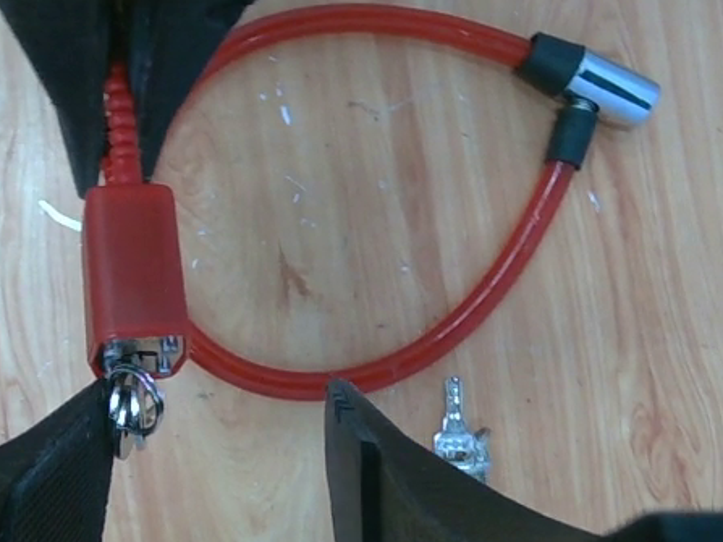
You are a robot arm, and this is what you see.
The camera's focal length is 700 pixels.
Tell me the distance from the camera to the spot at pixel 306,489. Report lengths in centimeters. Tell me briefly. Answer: Approximately 30.9 centimeters.
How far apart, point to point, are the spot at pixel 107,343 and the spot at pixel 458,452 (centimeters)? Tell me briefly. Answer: I'd say 23.3 centimeters.
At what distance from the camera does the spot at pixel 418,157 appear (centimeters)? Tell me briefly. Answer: 33.4 centimeters.
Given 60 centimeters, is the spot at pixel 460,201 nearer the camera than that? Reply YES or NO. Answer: YES
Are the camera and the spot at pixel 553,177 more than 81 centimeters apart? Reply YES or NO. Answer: NO
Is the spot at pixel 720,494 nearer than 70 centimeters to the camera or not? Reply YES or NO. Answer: YES
